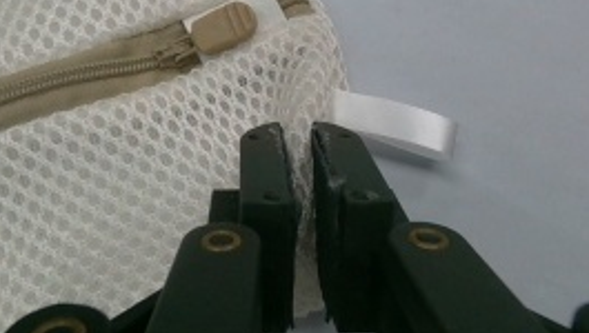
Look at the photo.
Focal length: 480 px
- How far does the spot at (134, 294) lie from the point of view of this shot (cm)?
= 10.9
- distance camera the spot at (276, 76)
In cm, please.
= 13.2
- How long would a straight line from the spot at (76, 172) to the spot at (134, 294) be (cm)?
= 3.6
